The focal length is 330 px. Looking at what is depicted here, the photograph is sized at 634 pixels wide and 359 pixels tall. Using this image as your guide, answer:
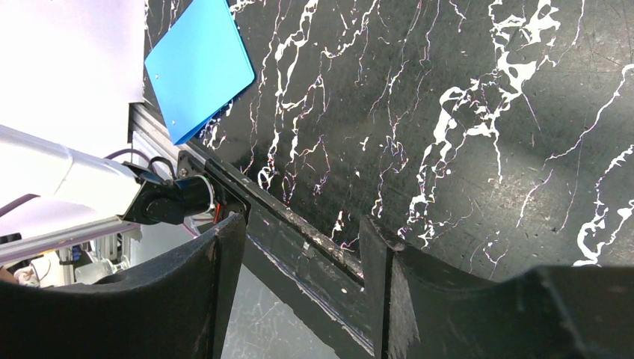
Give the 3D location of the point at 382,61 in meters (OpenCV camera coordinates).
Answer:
(0.064, -0.119, 0.317)

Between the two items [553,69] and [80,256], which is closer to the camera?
[553,69]

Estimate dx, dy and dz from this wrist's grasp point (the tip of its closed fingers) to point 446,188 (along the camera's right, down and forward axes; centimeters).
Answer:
(12.8, -1.2, 15.2)

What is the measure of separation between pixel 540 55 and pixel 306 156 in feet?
0.823

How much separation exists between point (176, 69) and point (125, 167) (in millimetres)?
193

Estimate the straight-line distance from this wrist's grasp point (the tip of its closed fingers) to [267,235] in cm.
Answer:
34.8

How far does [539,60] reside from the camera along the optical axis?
239 millimetres

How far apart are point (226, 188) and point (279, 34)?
9.68 inches

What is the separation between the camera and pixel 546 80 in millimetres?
238

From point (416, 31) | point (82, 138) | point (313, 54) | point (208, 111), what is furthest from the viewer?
point (82, 138)

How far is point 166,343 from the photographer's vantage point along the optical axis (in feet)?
0.230

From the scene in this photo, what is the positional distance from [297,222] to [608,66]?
1.120ft

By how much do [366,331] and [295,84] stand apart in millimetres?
314

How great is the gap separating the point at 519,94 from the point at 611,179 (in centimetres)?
8.7

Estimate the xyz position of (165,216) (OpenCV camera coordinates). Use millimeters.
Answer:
(-217, 48, 461)

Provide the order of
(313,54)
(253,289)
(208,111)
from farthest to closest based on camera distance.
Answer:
1. (253,289)
2. (208,111)
3. (313,54)

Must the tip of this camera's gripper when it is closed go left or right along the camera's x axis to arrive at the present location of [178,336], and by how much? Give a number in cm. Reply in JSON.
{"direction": "left", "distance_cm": 2.5}

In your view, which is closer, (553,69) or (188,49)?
(553,69)

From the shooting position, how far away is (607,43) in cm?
21.5

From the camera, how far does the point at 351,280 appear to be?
400 mm

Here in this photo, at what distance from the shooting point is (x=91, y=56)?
1.905 feet

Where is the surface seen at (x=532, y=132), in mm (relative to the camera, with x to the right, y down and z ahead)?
(168, -39, 250)

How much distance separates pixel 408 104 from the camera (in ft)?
1.013

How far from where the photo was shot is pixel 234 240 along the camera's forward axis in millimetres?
130

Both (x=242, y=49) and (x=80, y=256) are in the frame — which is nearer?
(x=242, y=49)

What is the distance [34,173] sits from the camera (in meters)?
0.330

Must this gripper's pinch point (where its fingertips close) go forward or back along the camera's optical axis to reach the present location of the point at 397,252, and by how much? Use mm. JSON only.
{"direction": "back", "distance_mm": 53}
